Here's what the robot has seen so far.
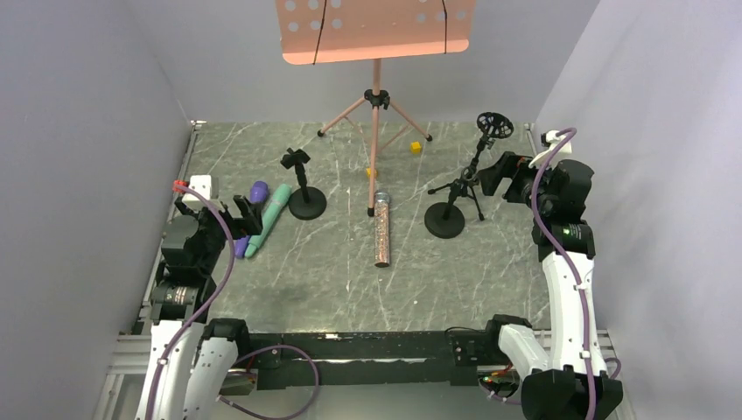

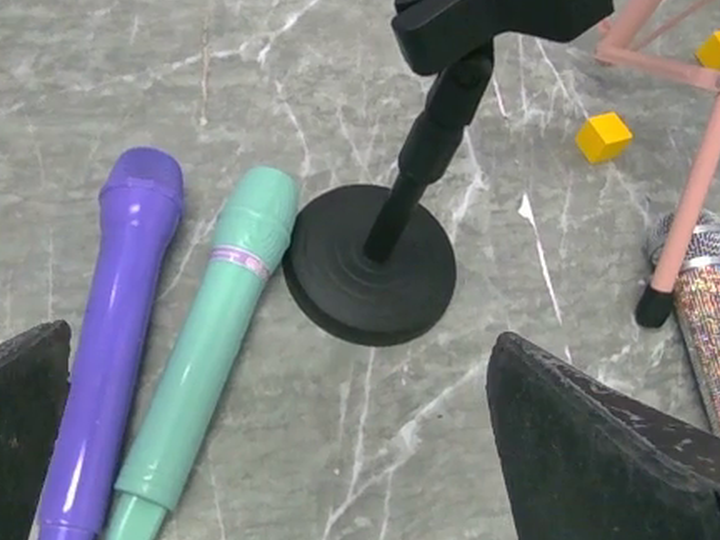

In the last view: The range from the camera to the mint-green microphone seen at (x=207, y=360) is 37.6cm.
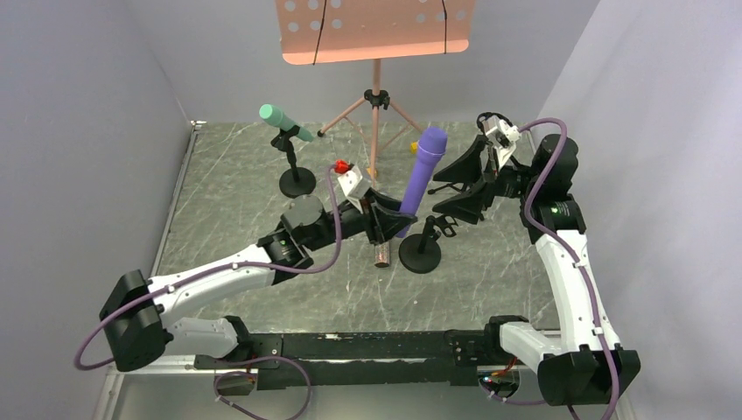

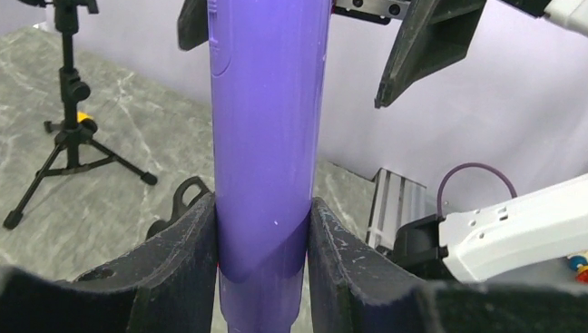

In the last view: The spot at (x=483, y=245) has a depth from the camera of 38.2cm.
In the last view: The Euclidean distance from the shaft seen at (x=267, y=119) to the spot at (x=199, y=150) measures 53.3cm.
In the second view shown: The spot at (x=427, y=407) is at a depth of 42.6cm.
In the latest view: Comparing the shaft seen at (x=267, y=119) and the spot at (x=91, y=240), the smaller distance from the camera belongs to the shaft seen at (x=267, y=119).
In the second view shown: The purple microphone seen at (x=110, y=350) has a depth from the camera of 36.4cm.
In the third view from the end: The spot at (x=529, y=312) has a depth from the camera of 47.3cm.
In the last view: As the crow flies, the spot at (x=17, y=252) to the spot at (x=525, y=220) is 51.8cm.
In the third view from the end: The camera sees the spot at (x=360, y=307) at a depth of 42.9cm.
